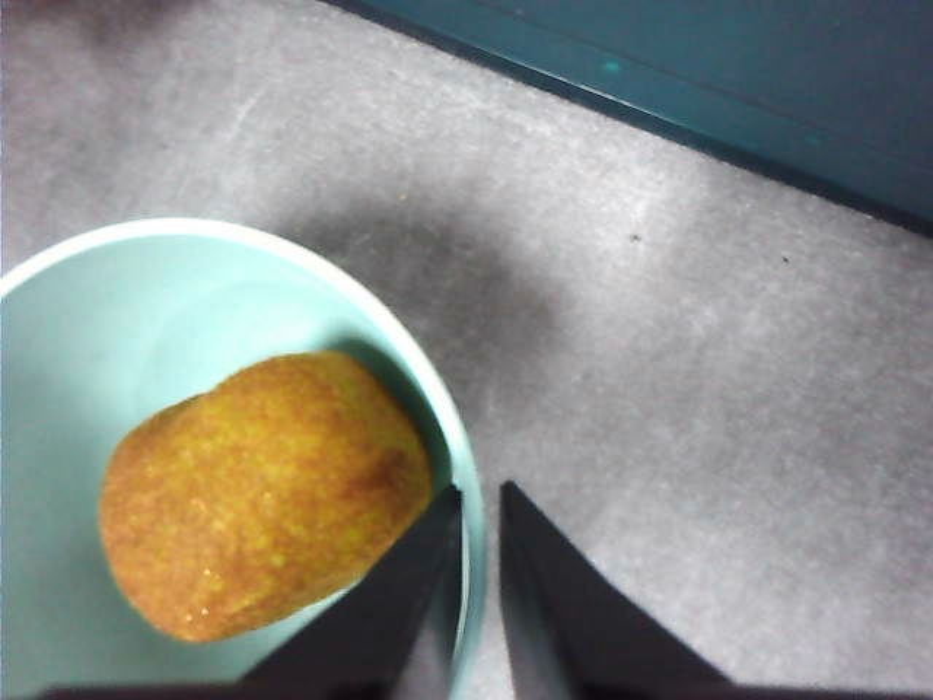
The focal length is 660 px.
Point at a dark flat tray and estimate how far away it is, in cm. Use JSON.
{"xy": [729, 60], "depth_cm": 15.5}
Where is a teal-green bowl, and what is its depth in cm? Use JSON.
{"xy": [88, 336], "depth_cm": 14.0}
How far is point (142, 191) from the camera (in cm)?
18.3
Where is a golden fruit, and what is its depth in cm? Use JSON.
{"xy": [264, 489], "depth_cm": 12.3}
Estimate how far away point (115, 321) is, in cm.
14.1
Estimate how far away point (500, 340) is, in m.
0.165
